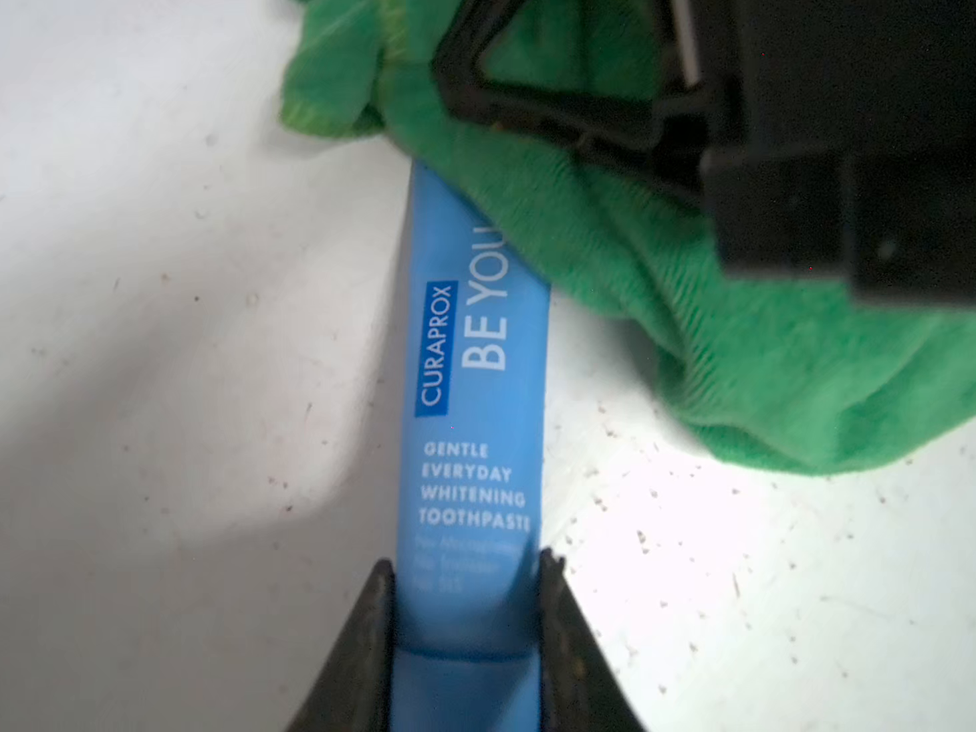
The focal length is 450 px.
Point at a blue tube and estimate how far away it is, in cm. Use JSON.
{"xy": [466, 660], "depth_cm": 8.4}
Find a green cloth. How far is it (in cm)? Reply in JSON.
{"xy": [813, 385], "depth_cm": 8.8}
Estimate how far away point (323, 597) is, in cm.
11.1
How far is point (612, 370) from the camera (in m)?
0.123
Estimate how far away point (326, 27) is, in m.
0.120
